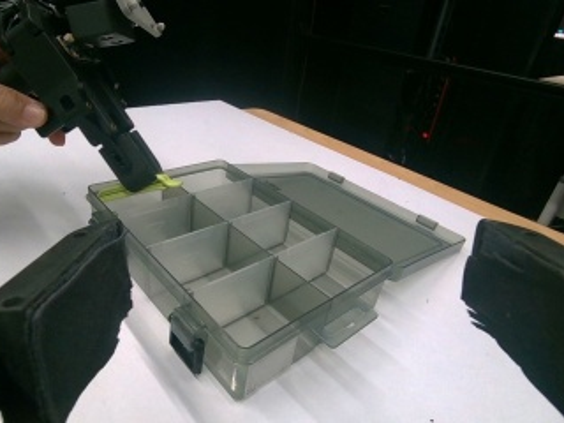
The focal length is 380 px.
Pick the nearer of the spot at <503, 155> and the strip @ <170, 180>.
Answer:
The strip @ <170, 180>
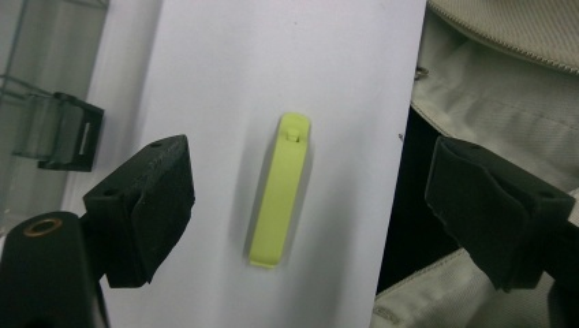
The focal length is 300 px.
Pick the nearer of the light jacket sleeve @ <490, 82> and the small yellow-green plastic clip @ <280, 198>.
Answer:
The small yellow-green plastic clip
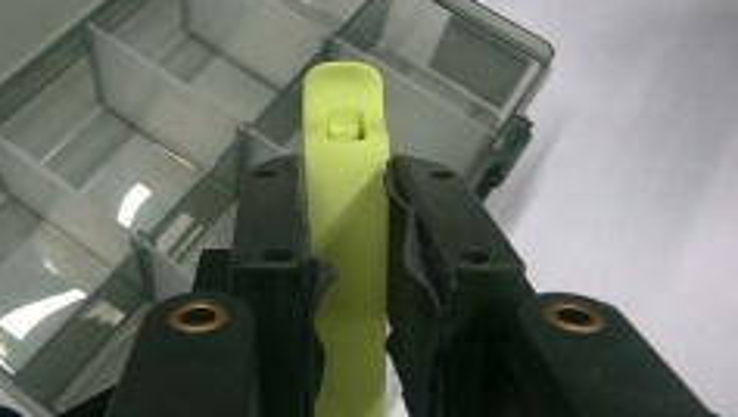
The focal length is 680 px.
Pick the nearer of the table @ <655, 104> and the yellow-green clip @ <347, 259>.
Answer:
The yellow-green clip
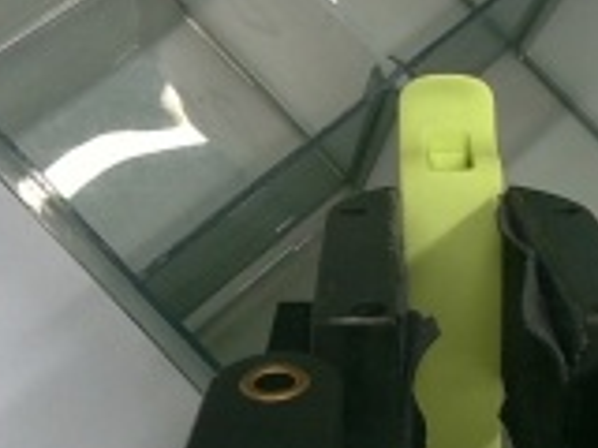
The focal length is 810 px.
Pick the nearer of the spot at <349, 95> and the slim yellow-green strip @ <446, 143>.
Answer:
The slim yellow-green strip @ <446, 143>
